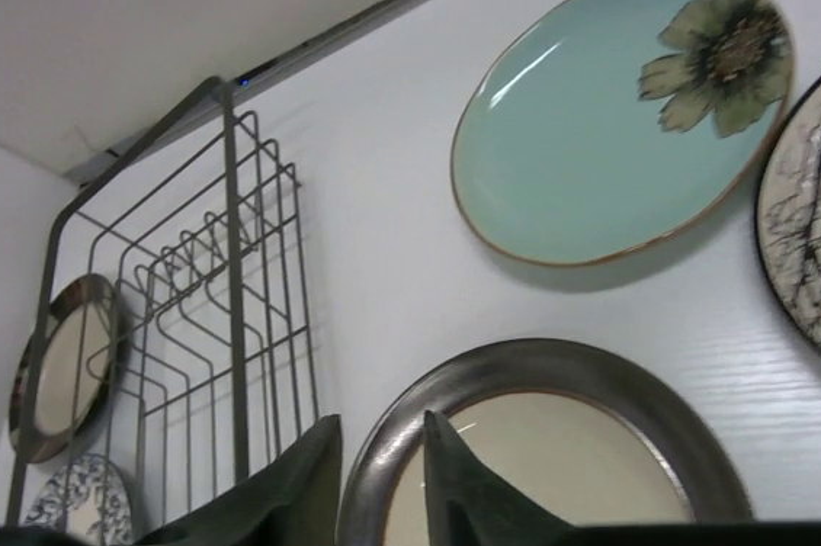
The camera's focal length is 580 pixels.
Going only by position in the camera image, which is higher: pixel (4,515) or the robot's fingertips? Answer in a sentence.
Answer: The robot's fingertips are higher in the camera image.
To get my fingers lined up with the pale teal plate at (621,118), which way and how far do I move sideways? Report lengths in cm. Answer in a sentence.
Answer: To line the gripper up with the pale teal plate, it needs to move 14.3 cm right.
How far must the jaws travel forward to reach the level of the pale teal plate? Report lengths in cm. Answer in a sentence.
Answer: The pale teal plate lies ahead of the gripper tips, along the gripper axis, by 25.8 cm.
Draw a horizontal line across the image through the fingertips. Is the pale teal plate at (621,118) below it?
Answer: No.
